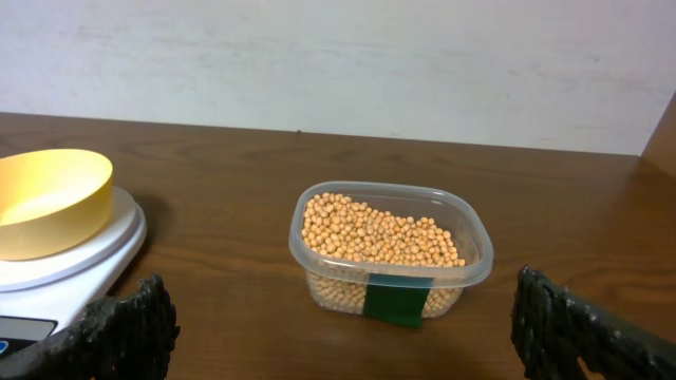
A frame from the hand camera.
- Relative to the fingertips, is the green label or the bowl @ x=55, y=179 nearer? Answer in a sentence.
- It's the green label.
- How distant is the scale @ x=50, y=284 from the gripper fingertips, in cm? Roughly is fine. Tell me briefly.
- Around 28 cm to the scale.
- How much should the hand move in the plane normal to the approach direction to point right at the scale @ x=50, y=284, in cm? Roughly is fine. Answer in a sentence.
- Shift 22 cm left and 11 cm down.
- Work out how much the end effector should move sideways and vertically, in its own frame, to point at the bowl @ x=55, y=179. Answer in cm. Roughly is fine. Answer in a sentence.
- Go 27 cm left and 6 cm down.
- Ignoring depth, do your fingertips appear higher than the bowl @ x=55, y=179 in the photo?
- No.
